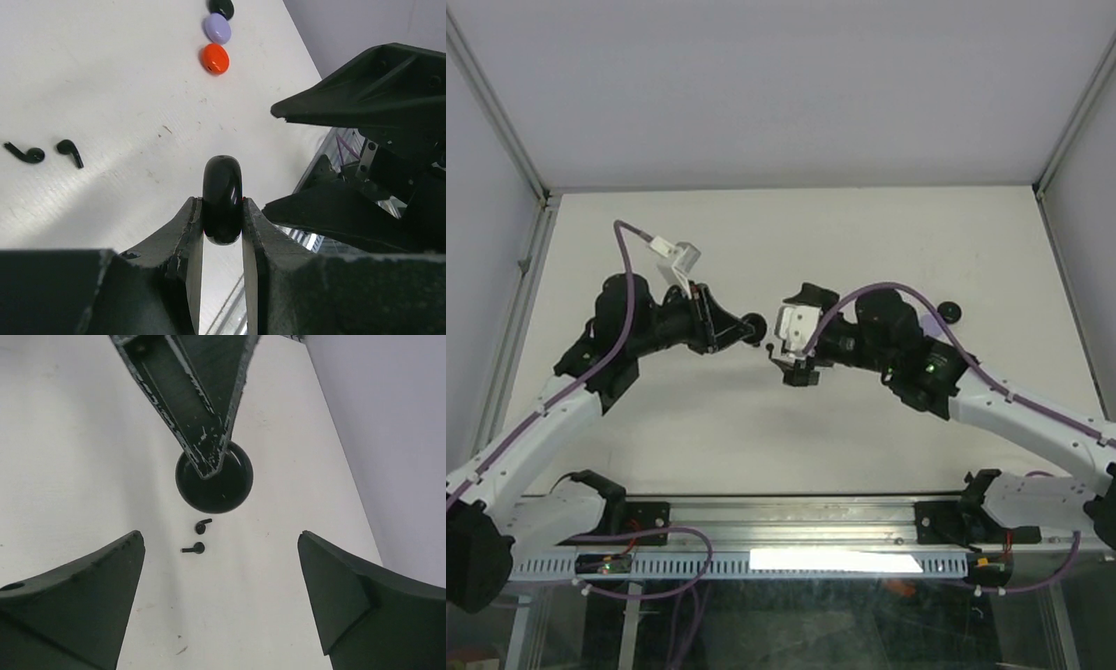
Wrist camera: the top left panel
Question: What does the round black charging case at pixel (221, 187) measure lengthwise? A rough figure will do. Don't use digits.
Answer: forty-six millimetres

Question: distance camera the round black charging case at pixel (221, 187)
A rough figure will do. Don't use digits.
Answer: one hundred twenty-nine millimetres

Question: Determine the physical width of the round black charging case at pixel (221, 187). A rough figure will do. Don't use digits.
Answer: nineteen millimetres

